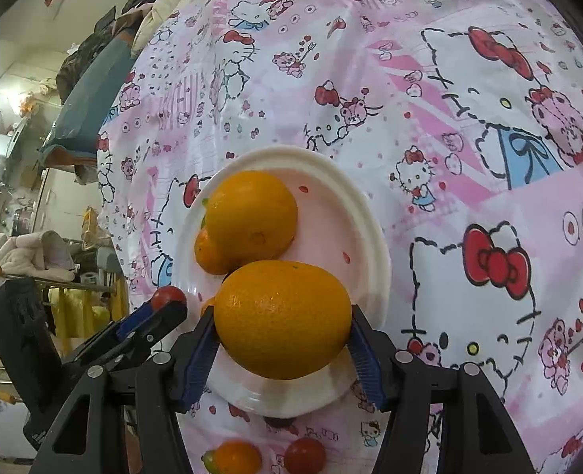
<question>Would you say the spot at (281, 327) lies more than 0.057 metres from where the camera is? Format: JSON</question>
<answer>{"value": true}</answer>
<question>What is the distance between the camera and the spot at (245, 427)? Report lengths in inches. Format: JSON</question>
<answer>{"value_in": 6.7}</answer>
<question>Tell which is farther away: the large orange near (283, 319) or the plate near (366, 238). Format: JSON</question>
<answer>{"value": "plate"}</answer>
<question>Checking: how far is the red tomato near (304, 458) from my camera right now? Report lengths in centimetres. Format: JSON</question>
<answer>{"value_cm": 12.1}</answer>
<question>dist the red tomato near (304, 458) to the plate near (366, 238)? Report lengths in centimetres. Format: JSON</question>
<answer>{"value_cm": 15.9}</answer>
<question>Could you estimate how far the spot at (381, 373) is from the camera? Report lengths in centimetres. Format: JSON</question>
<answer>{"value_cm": 6.9}</answer>
